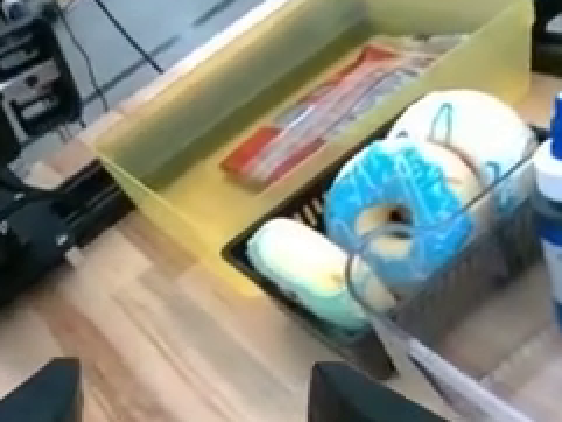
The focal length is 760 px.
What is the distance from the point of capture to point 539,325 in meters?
0.391

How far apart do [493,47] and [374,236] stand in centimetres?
15.6

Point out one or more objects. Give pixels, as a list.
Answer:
- black wire basket (476, 271)

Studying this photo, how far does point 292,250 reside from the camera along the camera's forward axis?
36.9cm

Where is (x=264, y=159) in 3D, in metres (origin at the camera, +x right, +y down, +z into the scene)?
(-0.014, -0.037, 0.563)

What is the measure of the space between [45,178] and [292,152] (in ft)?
0.839

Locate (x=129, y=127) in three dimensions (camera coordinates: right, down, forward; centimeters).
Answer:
(-11.4, -6.3, 56.7)

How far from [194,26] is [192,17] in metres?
0.088

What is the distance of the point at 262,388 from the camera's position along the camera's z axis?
1.355ft

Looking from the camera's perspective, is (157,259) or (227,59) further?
(227,59)

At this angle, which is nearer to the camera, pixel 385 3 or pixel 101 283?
pixel 101 283

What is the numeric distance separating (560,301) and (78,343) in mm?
292

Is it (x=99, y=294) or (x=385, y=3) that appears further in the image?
(x=385, y=3)

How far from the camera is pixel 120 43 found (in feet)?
10.649

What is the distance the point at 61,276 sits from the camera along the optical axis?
0.561m

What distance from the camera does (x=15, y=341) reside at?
51.8cm

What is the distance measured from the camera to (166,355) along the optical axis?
1.500 ft

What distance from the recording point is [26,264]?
0.549m
